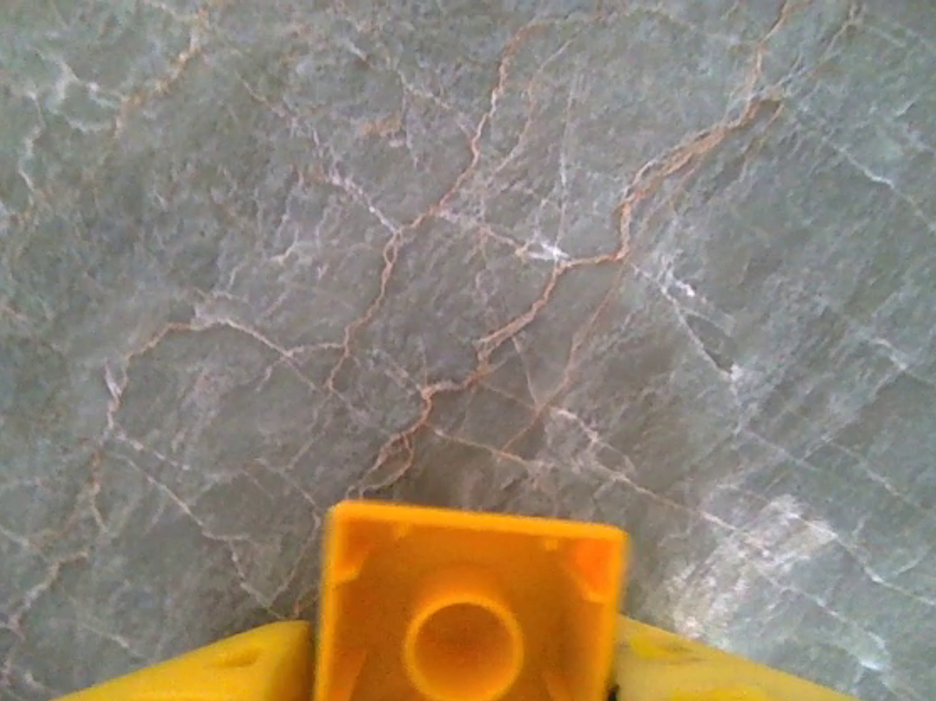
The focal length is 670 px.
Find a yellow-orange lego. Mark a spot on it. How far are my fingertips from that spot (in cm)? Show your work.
Where the fingertips would meet: pixel (453, 651), depth ≈ 9.4 cm
Yellow-orange lego: pixel (466, 641), depth ≈ 7.6 cm
Ahead = object depth − fingertip depth = 7.6 − 9.4 = -1.8 cm
Right of the fingertips ≈ 0.1 cm
Down from the fingertips ≈ -0.8 cm
Distance = √(ahead² + right² + down²) = √((-1.8)² + 0.1² + (-0.8)²) = 2.0 cm
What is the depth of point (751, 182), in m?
0.09
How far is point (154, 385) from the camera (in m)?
0.09
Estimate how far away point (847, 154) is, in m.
0.09
